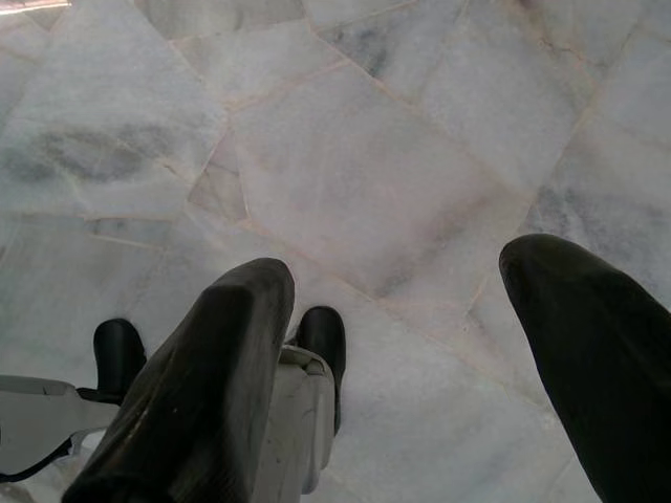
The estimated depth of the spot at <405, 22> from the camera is 65.0 cm.
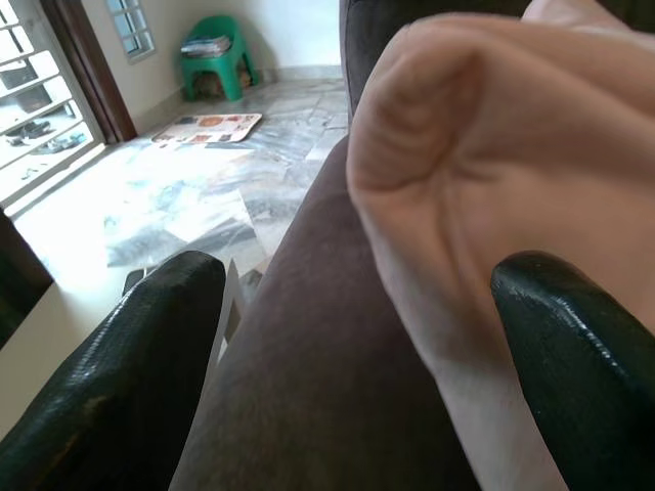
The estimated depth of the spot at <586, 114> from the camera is 10.6 cm.
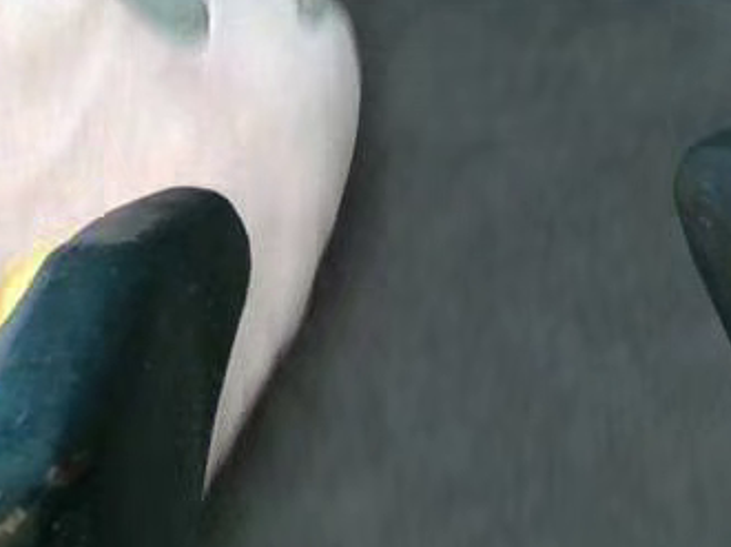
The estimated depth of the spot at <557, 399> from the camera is 29.6 cm.
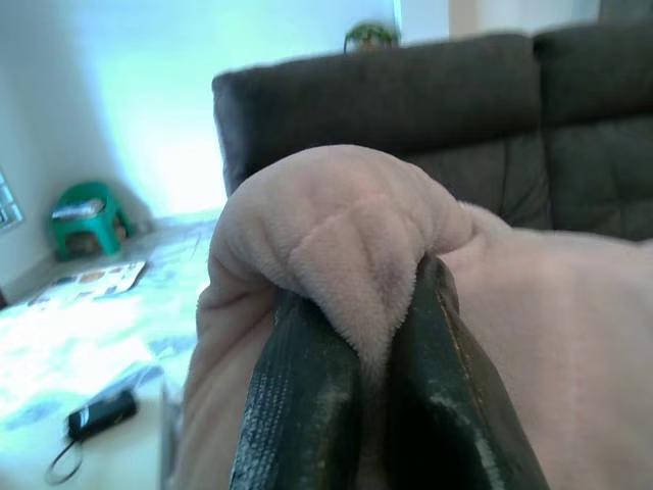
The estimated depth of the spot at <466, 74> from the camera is 85.8 cm.
